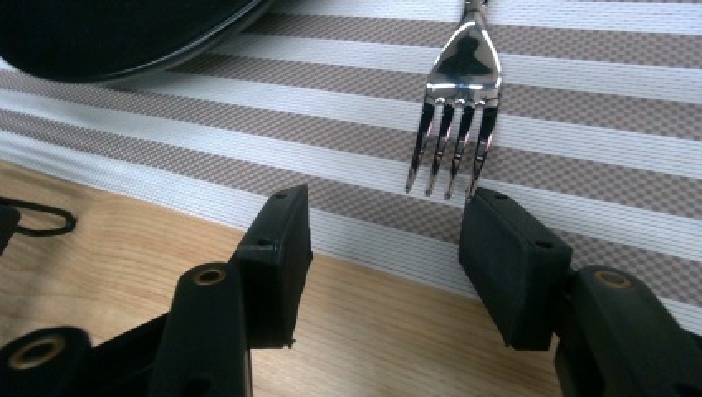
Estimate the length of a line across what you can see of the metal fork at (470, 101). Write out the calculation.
Real size ≈ 2.3 cm
Opposite edges: (424, 92), (497, 106)
Size in the image = √((497 - 424)² + (106 - 92)²) = 74 px
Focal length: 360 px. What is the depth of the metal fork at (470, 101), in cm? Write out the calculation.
Distance from the camera = focal length · real size / size in the image = 360 · 2.3 / 74 = 11.2 cm
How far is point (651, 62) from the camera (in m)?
0.109
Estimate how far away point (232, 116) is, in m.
0.147
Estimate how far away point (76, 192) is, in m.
0.161
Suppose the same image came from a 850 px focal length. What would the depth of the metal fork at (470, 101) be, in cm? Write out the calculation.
Distance from the camera = focal length · real size / size in the image = 850 · 2.3 / 74 = 26.4 cm
